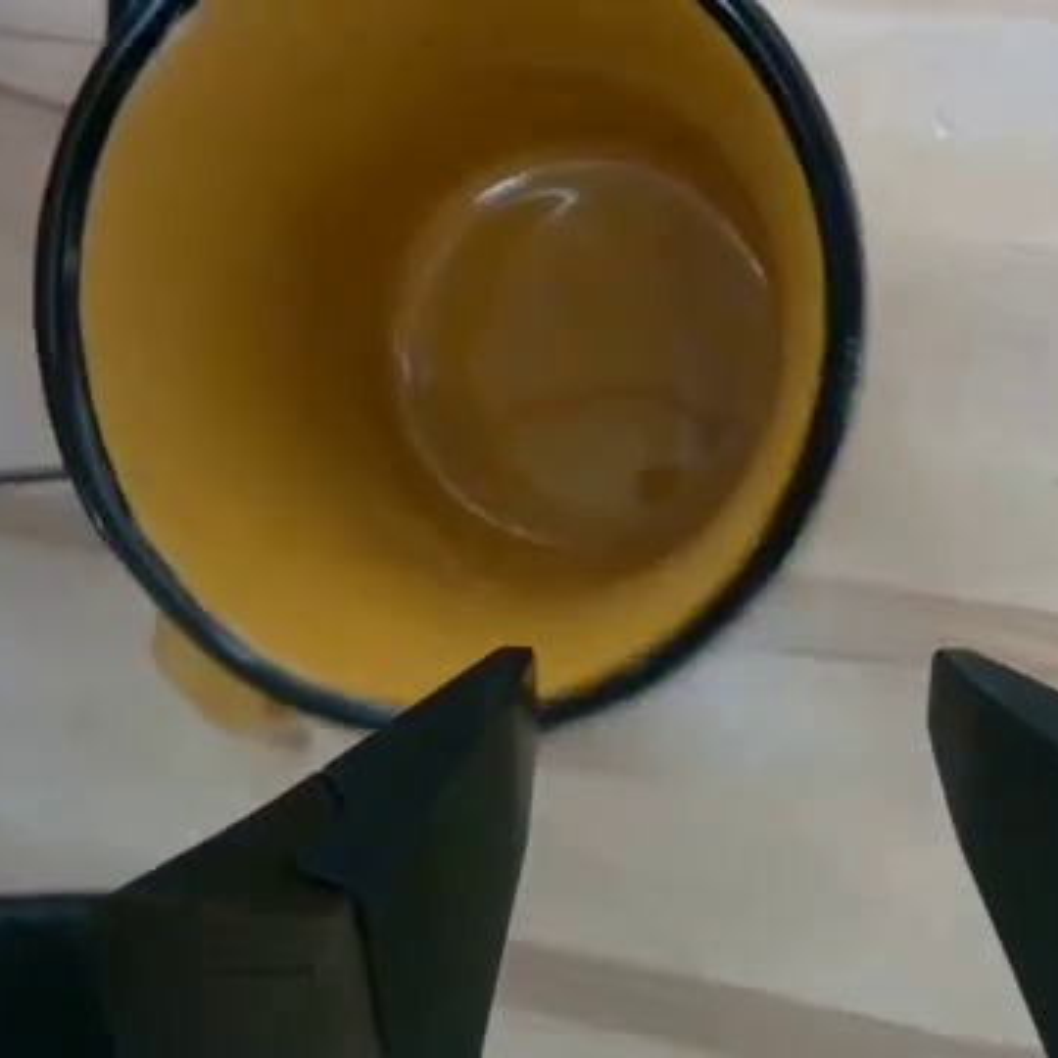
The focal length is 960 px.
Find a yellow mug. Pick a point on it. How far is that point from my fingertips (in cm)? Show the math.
Where the fingertips would meet: at (763, 688), depth ~ 10.9 cm
Yellow mug: at (448, 298), depth ~ 21.6 cm
Forward = object depth - fingertip depth = 21.6 - 10.9 = 10.7 cm
Right of the fingertips ~ -6.1 cm
Down from the fingertips ~ -7.0 cm
Distance = sqrt(forward**2 + right**2 + down**2) = sqrt(10.7**2 + (-6.1)**2 + (-7.0)**2) = 14.2 cm
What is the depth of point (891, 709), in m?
0.218
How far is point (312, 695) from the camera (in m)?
0.128
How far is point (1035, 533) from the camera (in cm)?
21.0
